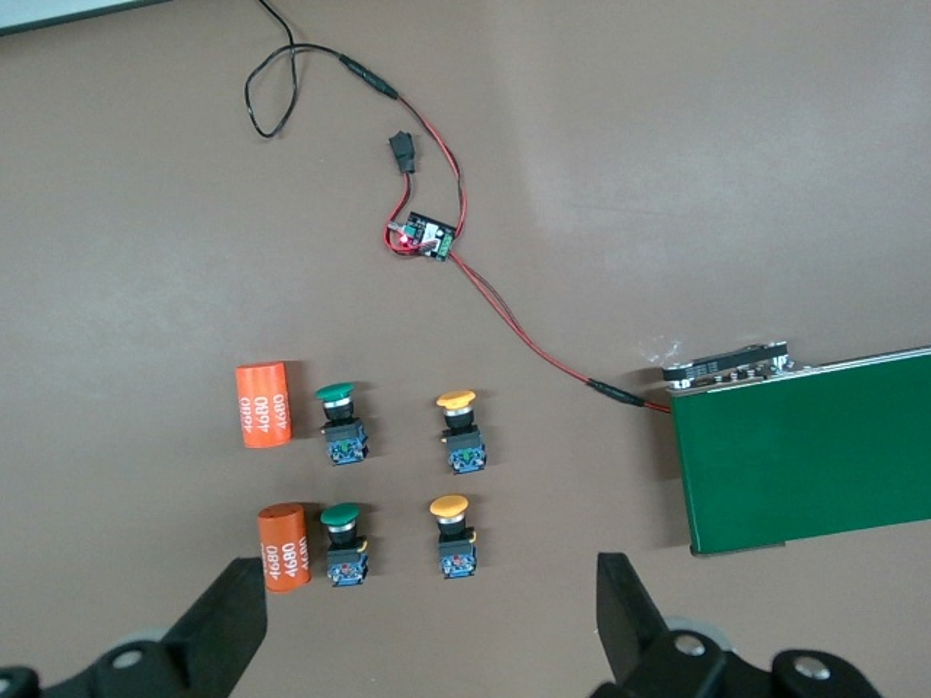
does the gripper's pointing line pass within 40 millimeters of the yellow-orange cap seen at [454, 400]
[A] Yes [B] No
[A] Yes
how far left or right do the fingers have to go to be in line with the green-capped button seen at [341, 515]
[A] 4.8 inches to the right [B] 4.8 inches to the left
[B] 4.8 inches to the left
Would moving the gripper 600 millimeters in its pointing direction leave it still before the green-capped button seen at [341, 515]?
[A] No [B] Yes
[A] No
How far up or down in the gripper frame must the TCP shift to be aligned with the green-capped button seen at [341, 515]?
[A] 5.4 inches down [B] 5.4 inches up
[A] 5.4 inches down
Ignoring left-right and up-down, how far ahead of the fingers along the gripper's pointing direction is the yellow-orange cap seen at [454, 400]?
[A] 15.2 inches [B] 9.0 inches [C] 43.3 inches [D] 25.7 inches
[A] 15.2 inches
